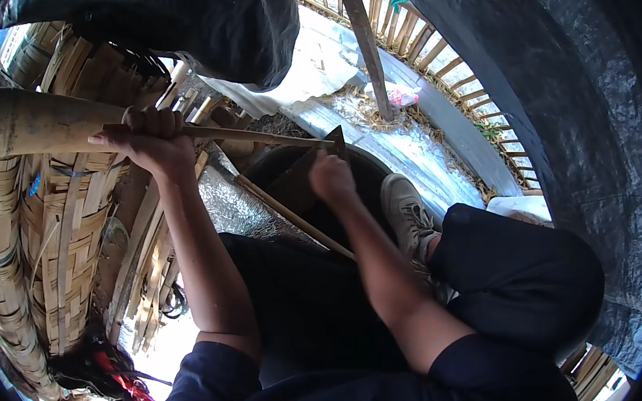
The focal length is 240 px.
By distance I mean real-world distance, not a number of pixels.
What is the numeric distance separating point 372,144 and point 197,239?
79.0 cm

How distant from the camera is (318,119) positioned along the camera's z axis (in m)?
0.912

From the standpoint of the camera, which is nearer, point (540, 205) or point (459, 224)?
point (459, 224)

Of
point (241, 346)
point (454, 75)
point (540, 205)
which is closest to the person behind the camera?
point (241, 346)

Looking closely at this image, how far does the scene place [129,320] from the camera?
21.31 inches

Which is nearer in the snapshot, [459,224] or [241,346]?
[241,346]

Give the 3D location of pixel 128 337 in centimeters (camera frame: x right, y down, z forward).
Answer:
(-68.9, 51.1, 54.8)

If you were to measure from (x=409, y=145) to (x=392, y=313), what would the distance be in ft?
2.654

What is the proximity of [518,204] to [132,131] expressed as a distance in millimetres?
1182

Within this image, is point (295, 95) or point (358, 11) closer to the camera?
point (358, 11)

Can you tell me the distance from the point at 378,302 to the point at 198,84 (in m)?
1.283

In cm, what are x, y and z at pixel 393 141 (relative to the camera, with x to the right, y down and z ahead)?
(31.3, -25.2, 98.3)

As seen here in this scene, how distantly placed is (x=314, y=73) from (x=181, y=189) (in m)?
0.923

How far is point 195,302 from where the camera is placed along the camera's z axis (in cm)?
28.2

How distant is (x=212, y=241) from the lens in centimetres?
29.3

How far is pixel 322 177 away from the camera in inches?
17.61

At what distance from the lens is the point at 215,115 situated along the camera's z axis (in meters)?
0.453

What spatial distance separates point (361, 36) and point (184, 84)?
0.979 meters

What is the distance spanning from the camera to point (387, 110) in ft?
2.968

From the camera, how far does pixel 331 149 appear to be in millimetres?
585

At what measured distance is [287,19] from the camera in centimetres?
54.2

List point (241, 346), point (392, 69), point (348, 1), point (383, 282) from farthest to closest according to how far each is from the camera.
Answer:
point (392, 69) → point (348, 1) → point (383, 282) → point (241, 346)

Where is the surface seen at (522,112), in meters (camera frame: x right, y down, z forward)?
(0.459, -0.191, 0.375)
